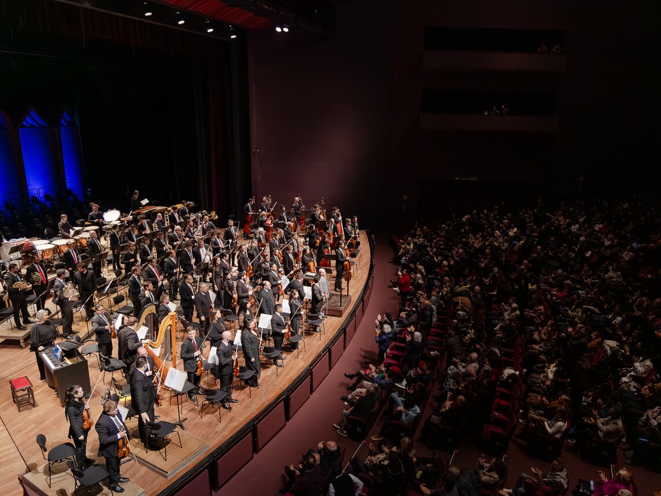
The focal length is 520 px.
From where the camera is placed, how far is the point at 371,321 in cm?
1345

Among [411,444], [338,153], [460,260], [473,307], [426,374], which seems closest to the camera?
[411,444]

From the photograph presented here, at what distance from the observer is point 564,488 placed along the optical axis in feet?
20.8

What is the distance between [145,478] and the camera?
22.7ft

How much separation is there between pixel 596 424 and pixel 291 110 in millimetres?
16745

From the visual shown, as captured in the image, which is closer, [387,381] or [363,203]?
[387,381]

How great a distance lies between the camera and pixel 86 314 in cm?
1142

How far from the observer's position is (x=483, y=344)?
9782 mm

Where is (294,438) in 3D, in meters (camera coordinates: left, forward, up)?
(0.61, 8.73, -3.21)

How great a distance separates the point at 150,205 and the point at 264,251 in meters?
8.94

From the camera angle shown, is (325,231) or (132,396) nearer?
(132,396)

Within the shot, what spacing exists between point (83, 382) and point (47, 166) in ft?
45.2

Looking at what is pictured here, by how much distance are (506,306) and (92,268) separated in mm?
9311

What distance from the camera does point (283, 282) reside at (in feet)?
37.3

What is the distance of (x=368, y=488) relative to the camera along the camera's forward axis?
22.3 ft

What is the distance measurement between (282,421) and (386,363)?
222cm

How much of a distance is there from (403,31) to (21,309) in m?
16.6

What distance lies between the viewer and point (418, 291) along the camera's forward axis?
12.0 meters

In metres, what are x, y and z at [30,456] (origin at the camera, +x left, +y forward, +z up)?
(4.28, 7.47, -2.98)

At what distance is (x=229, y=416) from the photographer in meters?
8.38

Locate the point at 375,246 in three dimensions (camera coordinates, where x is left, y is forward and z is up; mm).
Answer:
(-1754, 20072, 46)

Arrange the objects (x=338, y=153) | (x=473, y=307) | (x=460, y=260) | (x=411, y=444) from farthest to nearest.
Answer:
(x=338, y=153) > (x=460, y=260) > (x=473, y=307) > (x=411, y=444)
